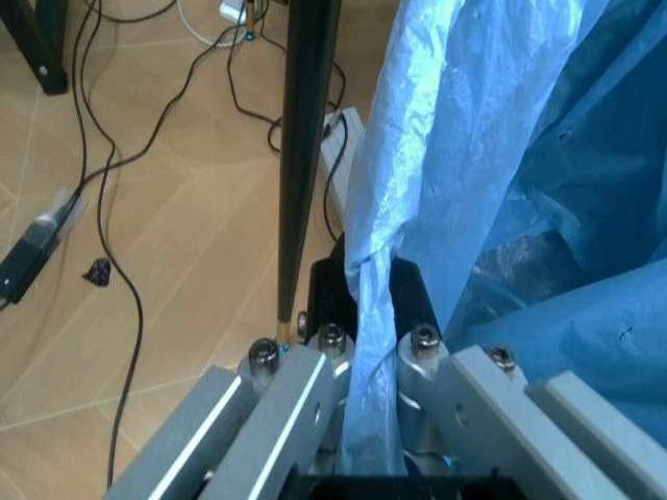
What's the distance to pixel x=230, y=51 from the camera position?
About 100.1 centimetres.
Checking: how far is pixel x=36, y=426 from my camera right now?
About 59.2 centimetres.
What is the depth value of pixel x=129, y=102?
About 88.7 centimetres.
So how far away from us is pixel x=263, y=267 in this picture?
About 75.2 centimetres.
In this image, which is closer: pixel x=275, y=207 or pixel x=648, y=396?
Pixel x=648, y=396.
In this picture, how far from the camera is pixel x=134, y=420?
About 61.3 centimetres.
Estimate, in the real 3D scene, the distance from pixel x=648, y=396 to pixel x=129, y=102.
About 106.3 centimetres.
